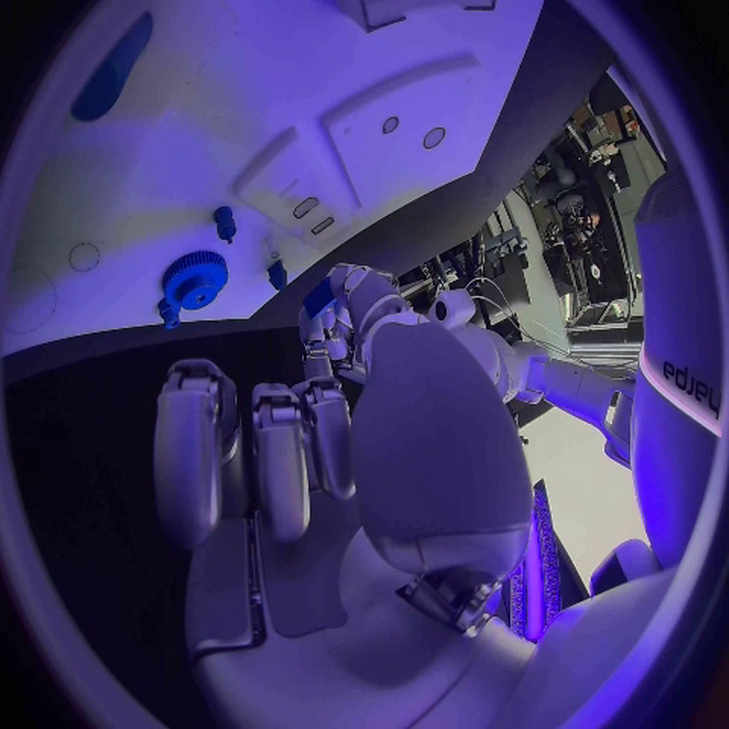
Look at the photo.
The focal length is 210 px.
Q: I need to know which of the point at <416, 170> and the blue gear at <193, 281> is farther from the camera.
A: point at <416, 170>
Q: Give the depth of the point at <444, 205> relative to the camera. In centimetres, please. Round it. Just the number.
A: 28
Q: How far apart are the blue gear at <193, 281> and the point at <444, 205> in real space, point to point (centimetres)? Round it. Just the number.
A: 35
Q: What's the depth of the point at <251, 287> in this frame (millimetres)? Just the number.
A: 237
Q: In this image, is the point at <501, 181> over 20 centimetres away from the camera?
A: yes
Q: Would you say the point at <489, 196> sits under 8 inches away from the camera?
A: no
